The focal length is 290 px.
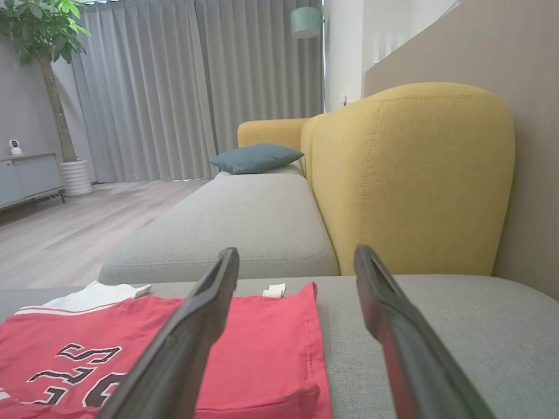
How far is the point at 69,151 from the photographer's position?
3191 millimetres

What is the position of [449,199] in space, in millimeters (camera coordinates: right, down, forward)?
(313, -18, 516)

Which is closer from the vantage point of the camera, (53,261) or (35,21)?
(53,261)

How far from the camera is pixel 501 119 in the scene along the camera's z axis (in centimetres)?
49.3

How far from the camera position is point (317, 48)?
3481 millimetres

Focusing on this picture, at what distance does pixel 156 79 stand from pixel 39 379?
395.9 centimetres

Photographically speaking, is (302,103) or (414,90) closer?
(414,90)

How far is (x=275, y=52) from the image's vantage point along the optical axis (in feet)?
11.511

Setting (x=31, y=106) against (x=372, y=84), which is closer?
(x=372, y=84)

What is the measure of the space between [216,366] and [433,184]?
18.14 inches

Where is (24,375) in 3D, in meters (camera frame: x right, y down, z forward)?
(-0.261, 0.169, 0.279)

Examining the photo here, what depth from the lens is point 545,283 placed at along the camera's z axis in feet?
1.512

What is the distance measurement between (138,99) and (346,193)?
12.565 ft

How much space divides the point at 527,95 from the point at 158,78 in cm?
388.5

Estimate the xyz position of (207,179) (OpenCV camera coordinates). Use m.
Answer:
(-0.945, -0.385, 3.838)

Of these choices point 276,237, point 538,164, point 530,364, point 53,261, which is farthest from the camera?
point 53,261

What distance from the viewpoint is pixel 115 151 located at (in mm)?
3856

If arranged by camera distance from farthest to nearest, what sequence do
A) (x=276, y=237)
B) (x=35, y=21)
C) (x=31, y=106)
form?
(x=31, y=106), (x=35, y=21), (x=276, y=237)

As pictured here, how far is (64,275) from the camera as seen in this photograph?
1.357 meters

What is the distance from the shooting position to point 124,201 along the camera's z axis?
9.372 feet

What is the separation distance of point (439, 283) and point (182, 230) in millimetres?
600

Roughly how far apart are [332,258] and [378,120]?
320 millimetres

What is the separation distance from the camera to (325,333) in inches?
12.43
